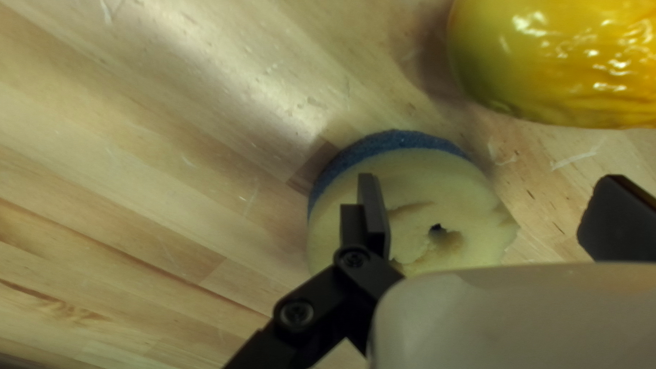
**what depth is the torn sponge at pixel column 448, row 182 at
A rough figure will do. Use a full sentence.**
Looking through the camera, the torn sponge at pixel column 448, row 182 is about 165mm away.

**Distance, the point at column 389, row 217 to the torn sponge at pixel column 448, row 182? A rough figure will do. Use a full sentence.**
The point at column 389, row 217 and the torn sponge at pixel column 448, row 182 sit about 31mm from each other.

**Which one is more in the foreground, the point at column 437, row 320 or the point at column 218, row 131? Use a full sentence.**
When the point at column 437, row 320 and the point at column 218, row 131 are compared by distance to the camera, the closer is the point at column 437, row 320.

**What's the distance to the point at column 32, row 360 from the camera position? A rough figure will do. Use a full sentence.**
Judging by eye, the point at column 32, row 360 is 298mm from the camera.

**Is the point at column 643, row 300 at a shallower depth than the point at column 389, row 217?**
yes

